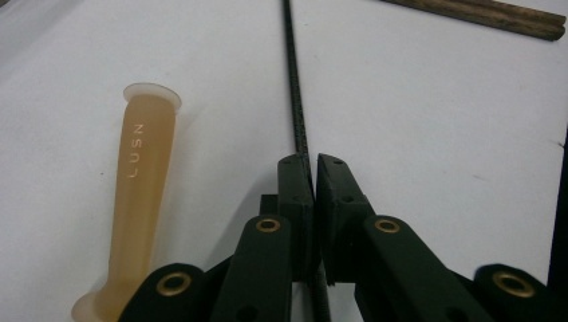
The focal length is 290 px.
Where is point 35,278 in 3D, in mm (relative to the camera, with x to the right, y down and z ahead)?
(-82, 39, 96)

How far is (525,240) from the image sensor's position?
109 mm

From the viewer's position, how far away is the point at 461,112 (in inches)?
5.13

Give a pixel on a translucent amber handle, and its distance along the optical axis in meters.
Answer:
(137, 195), 0.095 meters

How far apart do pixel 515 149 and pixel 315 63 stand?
9.5 cm

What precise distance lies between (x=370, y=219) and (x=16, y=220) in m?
0.121

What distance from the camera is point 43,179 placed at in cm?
10.9

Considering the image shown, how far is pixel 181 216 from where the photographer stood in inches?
4.17

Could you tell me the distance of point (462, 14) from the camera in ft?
0.497

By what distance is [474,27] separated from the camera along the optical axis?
15.2cm

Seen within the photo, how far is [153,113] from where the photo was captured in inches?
4.15

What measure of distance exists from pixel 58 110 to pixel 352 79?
12.9 centimetres

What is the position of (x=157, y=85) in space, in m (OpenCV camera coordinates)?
(-0.055, -0.033, 0.128)

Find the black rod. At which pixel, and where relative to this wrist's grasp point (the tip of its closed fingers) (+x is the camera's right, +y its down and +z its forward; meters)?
(296, 86), offset (-0.004, -0.040, 0.018)

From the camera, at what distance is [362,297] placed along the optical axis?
7.3cm

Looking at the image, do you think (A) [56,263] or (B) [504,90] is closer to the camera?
(A) [56,263]

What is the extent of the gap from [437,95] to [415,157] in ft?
0.116

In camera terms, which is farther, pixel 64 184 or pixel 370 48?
pixel 370 48
